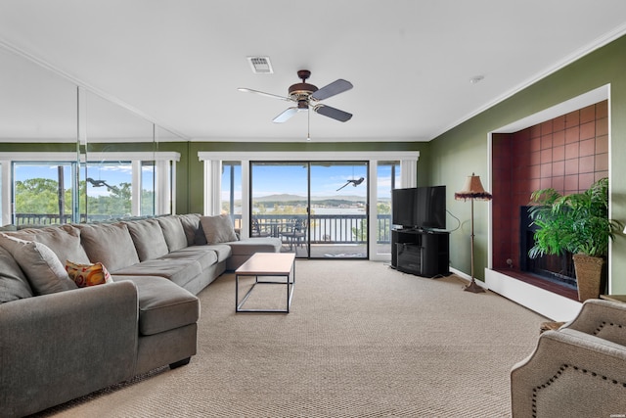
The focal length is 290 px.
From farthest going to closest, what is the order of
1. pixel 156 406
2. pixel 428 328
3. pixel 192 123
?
pixel 192 123
pixel 428 328
pixel 156 406

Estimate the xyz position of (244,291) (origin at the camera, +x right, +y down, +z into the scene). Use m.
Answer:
(-0.84, 1.00, 3.59)

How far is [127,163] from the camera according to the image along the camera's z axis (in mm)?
4051

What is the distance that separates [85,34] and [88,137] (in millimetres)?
1359

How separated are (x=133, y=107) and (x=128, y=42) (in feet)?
6.03

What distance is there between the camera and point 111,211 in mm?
3631

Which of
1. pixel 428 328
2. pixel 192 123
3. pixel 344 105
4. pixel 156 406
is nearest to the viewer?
pixel 156 406

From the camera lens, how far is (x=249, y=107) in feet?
12.5

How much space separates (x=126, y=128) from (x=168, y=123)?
2.61 feet

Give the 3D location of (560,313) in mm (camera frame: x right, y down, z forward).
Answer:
(2275, 960, 2705)

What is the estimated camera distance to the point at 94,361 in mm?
1602

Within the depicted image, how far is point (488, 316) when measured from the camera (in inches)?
114

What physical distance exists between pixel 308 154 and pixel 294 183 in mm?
703

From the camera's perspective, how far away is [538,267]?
11.6 feet

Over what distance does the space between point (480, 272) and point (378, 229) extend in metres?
2.29

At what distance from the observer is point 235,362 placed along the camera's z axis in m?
2.03

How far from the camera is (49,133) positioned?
9.56ft

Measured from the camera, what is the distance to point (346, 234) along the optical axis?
22.3 feet

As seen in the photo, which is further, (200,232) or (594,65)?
(200,232)

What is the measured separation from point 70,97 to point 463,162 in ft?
16.4

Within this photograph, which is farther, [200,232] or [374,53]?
[200,232]

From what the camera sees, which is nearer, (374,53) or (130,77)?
(374,53)

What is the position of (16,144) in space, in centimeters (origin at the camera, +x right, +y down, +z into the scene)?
(-255, -55, 253)
